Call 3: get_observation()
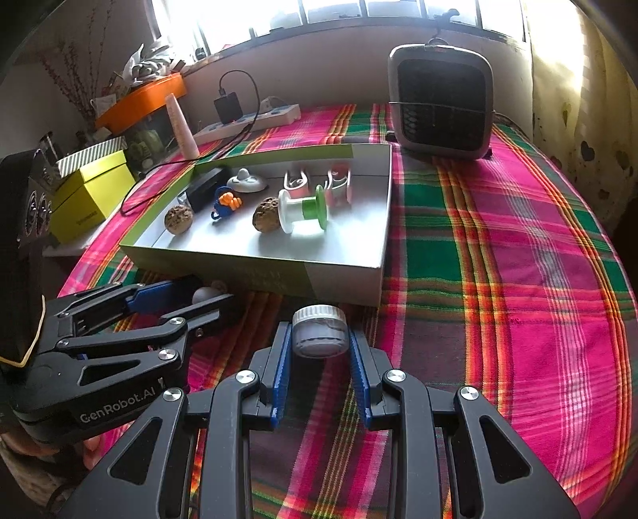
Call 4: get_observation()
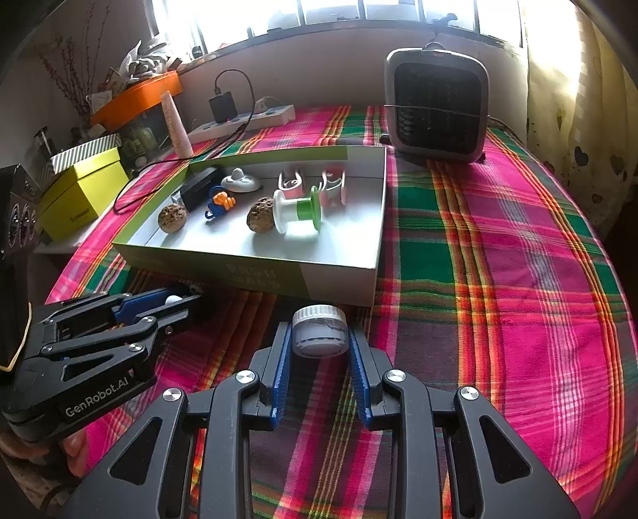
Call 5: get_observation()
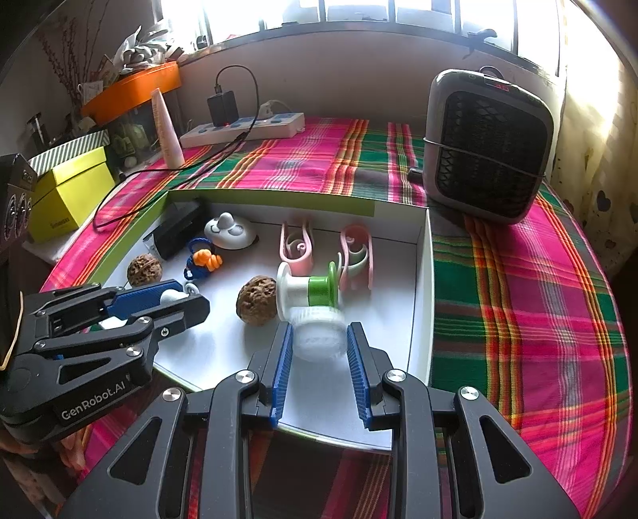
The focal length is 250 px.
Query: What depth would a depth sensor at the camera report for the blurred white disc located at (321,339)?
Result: 10.7 centimeters.
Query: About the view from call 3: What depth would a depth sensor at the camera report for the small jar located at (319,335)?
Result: 10.6 centimeters.
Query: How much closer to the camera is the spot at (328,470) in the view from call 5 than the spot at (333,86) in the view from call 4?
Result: 36.8 centimeters.
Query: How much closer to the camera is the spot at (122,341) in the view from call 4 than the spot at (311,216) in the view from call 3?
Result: 9.1 centimeters.
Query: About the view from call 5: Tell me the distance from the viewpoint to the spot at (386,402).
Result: 7.1 centimeters.
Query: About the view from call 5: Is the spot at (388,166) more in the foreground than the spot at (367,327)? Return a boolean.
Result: False
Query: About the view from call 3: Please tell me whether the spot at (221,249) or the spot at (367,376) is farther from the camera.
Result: The spot at (221,249).
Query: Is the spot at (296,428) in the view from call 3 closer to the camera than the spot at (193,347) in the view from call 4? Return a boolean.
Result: True
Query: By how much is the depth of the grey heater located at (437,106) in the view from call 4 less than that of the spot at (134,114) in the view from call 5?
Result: 15.6 centimeters.
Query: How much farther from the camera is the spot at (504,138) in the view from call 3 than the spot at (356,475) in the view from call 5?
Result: 18.3 centimeters.
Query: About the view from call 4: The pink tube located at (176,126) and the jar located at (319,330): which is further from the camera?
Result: The pink tube.
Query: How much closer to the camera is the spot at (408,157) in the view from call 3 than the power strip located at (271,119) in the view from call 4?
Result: 15.7 centimeters.
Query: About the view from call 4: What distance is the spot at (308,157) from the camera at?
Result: 22.6 centimeters.
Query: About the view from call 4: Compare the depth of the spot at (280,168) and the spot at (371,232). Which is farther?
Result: The spot at (280,168).
